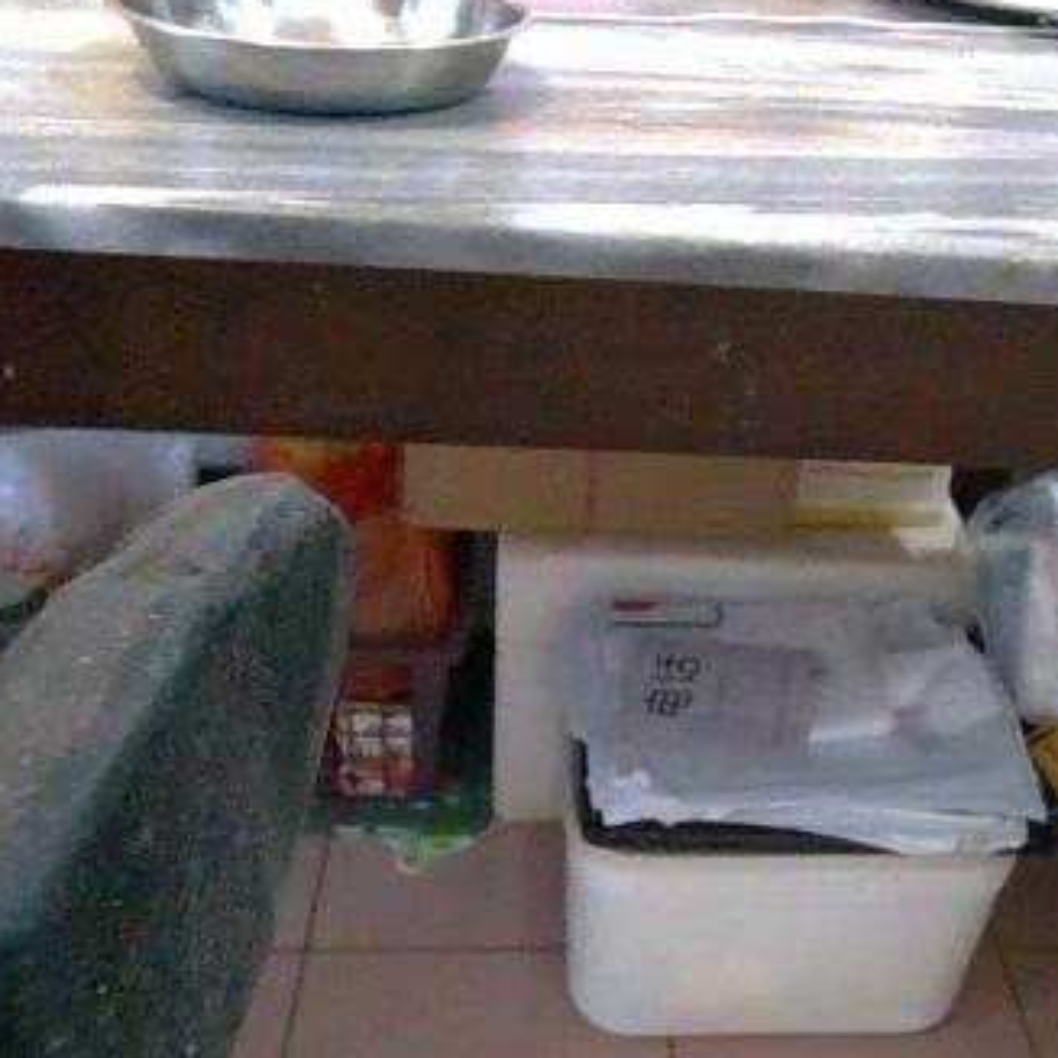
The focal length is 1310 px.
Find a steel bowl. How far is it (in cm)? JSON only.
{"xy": [308, 46], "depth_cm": 44.1}
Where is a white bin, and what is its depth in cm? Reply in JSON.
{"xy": [687, 943], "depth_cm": 89.0}
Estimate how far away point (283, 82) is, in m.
0.45
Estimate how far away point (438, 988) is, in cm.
96.6
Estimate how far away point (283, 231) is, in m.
0.38
